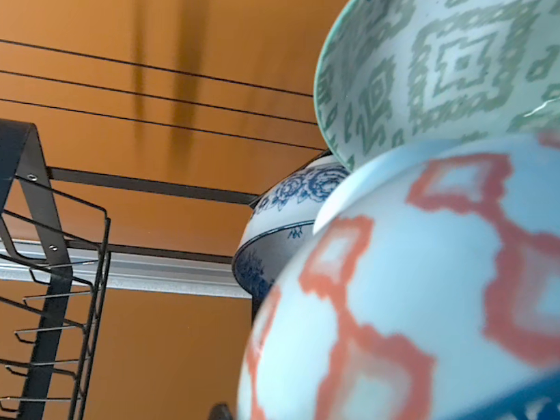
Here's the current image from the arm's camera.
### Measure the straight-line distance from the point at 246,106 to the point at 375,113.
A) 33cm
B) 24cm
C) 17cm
B

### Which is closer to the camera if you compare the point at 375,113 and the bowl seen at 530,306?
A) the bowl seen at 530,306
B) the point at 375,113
A

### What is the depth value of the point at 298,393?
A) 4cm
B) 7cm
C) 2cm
B

